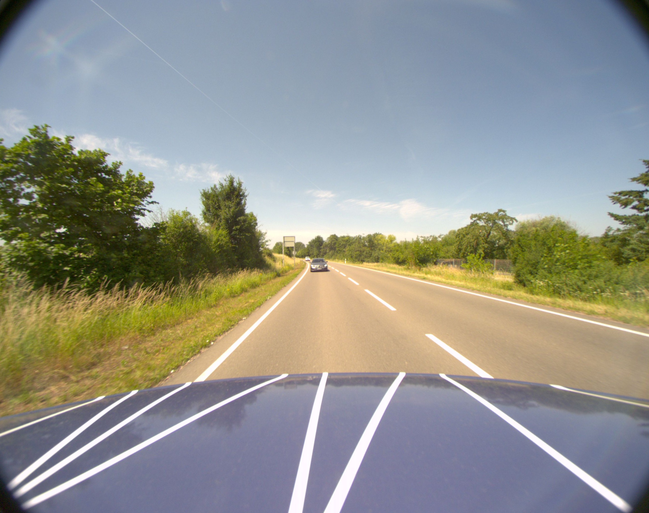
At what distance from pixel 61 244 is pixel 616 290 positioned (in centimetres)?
1602

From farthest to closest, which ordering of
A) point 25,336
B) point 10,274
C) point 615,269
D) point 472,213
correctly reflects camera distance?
point 472,213, point 615,269, point 10,274, point 25,336

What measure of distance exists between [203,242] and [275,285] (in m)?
4.82

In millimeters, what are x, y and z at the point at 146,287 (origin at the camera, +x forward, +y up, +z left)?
(7517, -938, 5917)

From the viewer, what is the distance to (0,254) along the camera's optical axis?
16.4ft

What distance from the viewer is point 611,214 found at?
27.3 m

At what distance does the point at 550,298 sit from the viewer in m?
8.09

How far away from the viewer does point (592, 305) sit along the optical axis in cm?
684

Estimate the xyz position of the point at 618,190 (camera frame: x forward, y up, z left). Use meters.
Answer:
(27.32, 8.13, -35.08)

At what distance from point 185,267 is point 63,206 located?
5.84 m

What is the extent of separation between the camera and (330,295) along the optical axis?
32.5 feet

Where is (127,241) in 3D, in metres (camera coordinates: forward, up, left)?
(7.69, 0.58, 6.69)

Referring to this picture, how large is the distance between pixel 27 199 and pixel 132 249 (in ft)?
8.31

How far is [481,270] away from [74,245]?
1740 centimetres

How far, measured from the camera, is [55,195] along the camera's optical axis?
5475mm

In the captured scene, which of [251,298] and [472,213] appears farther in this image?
[472,213]

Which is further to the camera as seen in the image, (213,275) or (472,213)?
(472,213)

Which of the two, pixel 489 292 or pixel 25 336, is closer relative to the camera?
pixel 25 336

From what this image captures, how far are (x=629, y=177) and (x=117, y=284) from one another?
155 feet

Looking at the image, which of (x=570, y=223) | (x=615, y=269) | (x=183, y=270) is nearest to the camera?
(x=615, y=269)

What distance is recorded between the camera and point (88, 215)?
6951mm

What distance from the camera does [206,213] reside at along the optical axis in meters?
17.0

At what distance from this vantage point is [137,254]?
7.72m
